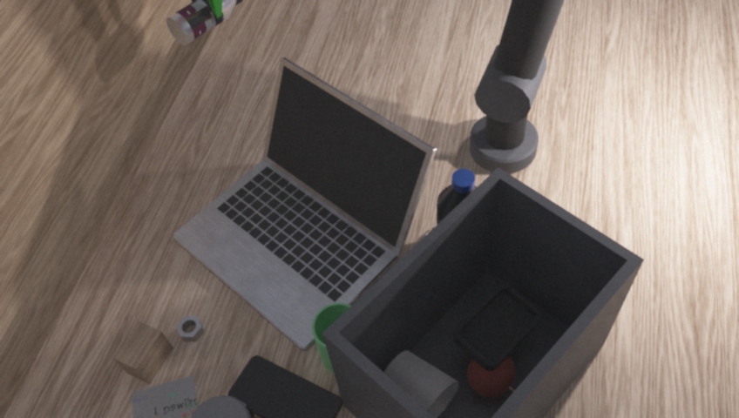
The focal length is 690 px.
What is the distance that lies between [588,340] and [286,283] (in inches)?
17.21

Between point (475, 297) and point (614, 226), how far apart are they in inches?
9.72

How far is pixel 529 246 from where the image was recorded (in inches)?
34.78

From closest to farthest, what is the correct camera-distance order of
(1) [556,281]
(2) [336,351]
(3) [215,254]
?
(2) [336,351], (1) [556,281], (3) [215,254]

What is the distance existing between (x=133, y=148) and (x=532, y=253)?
0.814 metres

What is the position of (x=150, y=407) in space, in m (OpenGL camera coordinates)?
(-0.296, -0.267, -0.927)

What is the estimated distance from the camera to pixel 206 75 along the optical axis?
1.305m

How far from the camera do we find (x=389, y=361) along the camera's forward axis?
0.908m

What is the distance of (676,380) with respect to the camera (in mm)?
894

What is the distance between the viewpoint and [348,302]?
98.5 centimetres

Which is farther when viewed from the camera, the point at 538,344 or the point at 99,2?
the point at 99,2

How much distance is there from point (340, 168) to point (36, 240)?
49.6 centimetres

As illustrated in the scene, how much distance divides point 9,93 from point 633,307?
3.067 feet

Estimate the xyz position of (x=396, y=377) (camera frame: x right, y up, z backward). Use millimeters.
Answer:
(34, -211, -859)

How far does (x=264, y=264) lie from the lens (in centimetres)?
103.3

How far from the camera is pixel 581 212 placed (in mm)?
1059

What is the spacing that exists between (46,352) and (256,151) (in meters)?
0.452

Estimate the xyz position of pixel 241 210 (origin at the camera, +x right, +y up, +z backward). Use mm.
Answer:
(-203, -2, -1095)

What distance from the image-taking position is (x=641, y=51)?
125.3cm

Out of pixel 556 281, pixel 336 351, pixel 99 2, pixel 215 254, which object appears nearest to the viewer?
pixel 336 351

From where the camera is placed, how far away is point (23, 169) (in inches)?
40.65

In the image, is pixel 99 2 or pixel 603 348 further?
pixel 99 2

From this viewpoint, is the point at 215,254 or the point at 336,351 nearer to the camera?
the point at 336,351
